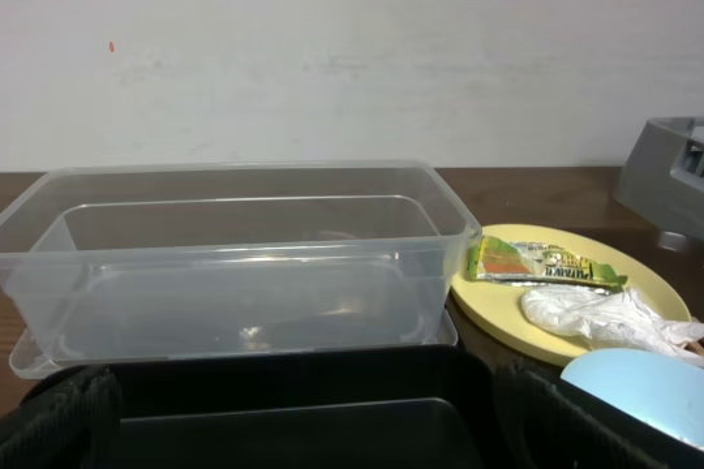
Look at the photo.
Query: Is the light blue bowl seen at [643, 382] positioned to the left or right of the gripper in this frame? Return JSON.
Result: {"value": "right"}
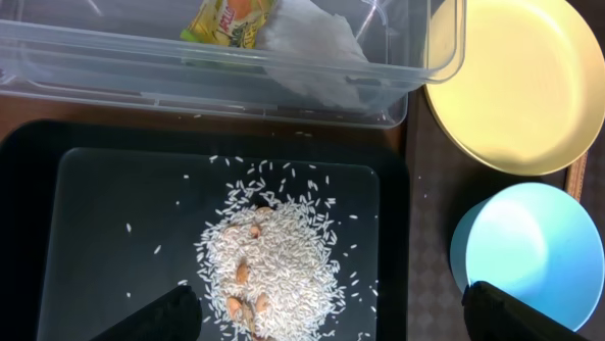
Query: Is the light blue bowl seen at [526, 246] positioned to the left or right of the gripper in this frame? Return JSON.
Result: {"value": "right"}
